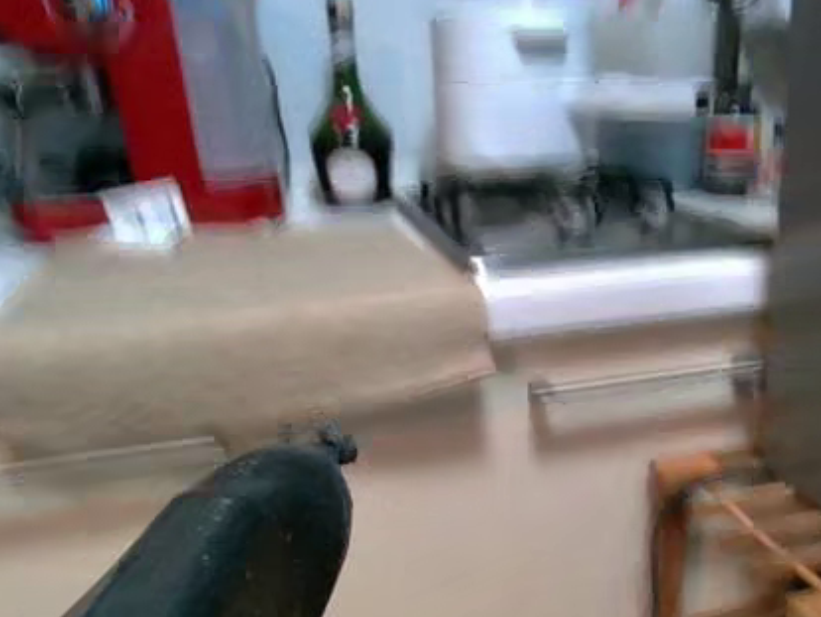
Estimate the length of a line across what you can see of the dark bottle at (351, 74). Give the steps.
True span ≈ 22.1 cm
Opposite edges: (351, 4), (351, 203)
Apparent span = 203 - 4 = 199 px
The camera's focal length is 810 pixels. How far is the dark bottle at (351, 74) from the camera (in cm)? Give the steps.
Depth = focal length × true span / apparent span = 810 × 22.1 / 199 = 90.0 cm
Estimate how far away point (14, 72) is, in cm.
78.9
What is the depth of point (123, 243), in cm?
77.4
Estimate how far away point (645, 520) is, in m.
0.711
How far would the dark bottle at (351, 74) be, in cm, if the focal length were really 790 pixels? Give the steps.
Depth = focal length × true span / apparent span = 790 × 22.1 / 199 = 87.7 cm
